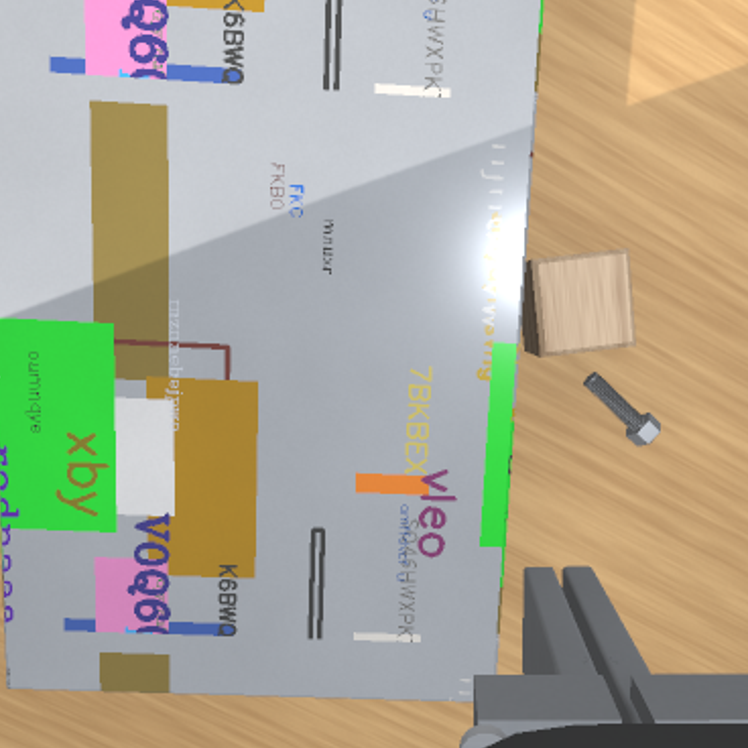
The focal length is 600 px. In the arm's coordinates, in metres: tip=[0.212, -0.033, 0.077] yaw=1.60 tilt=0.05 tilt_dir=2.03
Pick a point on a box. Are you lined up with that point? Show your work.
Box: pixel (257, 283)
Where the gripper would land: (505, 509)
Offset right in the image ≈ -0.056 m
Offset up in the image ≈ 0.062 m
Image right, in the arm's axes = (cos(yaw), sin(yaw)) = (cos(1.60), sin(1.60)) = (-0.029, 1.000)
Image up, in the arm's axes = (-sin(yaw), cos(yaw)) = (-1.000, -0.029)
Move = offset right * image right + offset up * image up = -0.056 * (-0.029, 1.000) + 0.062 * (-1.000, -0.029) = (-0.060, -0.058) m
Target = tip + move = (0.212, -0.033) + (-0.060, -0.058) = (0.152, -0.091) m
Distance to move = sqrt((-0.060)^2 + (-0.058)^2) = 0.083 m
Lined up (within 0.02 m)? 0.083 >= 0.02, so no
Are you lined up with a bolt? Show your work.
Bolt: pixel (625, 411)
Where the gripper would land: (505, 509)
Offset right in the image ≈ 0.031 m
Offset up in the image ≈ 0.028 m
Image right, in the arm's axes = (cos(yaw), sin(yaw)) = (cos(1.60), sin(1.60)) = (-0.029, 1.000)
Image up, in the arm's axes = (-sin(yaw), cos(yaw)) = (-1.000, -0.029)
Move = offset right * image right + offset up * image up = 0.031 * (-0.029, 1.000) + 0.028 * (-1.000, -0.029) = (-0.029, 0.030) m
Target = tip + move = (0.212, -0.033) + (-0.029, 0.030) = (0.183, -0.003) m
Distance to move = sqrt((-0.029)^2 + 0.030^2) = 0.042 m
Lined up (within 0.02 m)? 0.042 >= 0.02, so no
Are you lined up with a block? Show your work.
Block: pixel (578, 303)
Where the gripper would land: (505, 509)
Offset right in the image ≈ 0.014 m
Offset up in the image ≈ 0.057 m
Image right, in the arm's axes = (cos(yaw), sin(yaw)) = (cos(1.60), sin(1.60)) = (-0.029, 1.000)
Image up, in the arm's axes = (-sin(yaw), cos(yaw)) = (-1.000, -0.029)
Move = offset right * image right + offset up * image up = 0.014 * (-0.029, 1.000) + 0.057 * (-1.000, -0.029) = (-0.057, 0.012) m
Target = tip + move = (0.212, -0.033) + (-0.057, 0.012) = (0.155, -0.021) m
Distance to move = sqrt((-0.057)^2 + 0.012^2) = 0.058 m
Lined up (within 0.02 m)? 0.058 >= 0.02, so no
